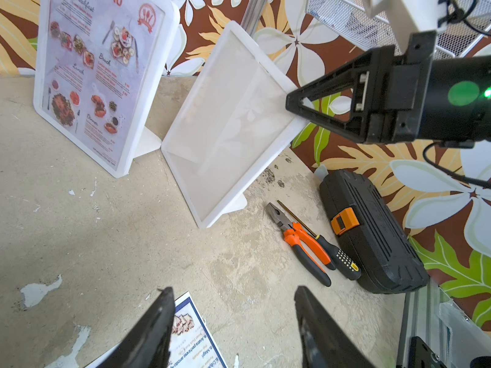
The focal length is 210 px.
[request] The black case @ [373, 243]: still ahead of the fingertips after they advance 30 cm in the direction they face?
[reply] No.
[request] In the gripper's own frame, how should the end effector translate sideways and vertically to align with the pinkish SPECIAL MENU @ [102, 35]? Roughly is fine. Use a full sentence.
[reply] It's 15 cm to the left and 12 cm up in the gripper's frame.
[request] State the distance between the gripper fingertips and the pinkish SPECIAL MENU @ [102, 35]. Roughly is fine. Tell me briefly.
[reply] The pinkish SPECIAL MENU @ [102, 35] is 29 cm away.
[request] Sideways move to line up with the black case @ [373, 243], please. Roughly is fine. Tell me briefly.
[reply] 25 cm to the right or so.
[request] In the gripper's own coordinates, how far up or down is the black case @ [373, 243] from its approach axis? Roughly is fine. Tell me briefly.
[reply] It's 18 cm down.
